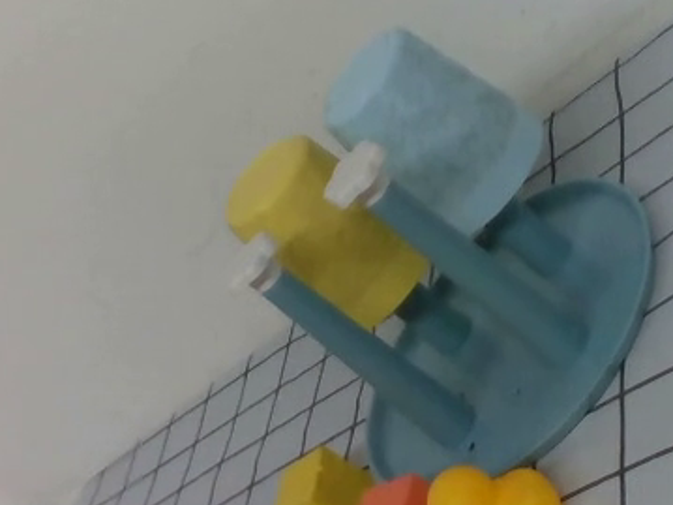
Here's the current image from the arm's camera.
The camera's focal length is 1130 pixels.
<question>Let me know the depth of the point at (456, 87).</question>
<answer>477 millimetres</answer>
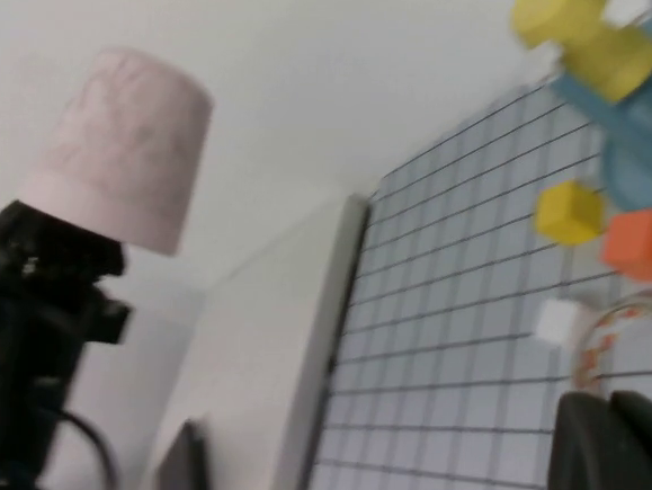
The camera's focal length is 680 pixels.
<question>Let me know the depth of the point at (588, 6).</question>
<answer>452 millimetres</answer>
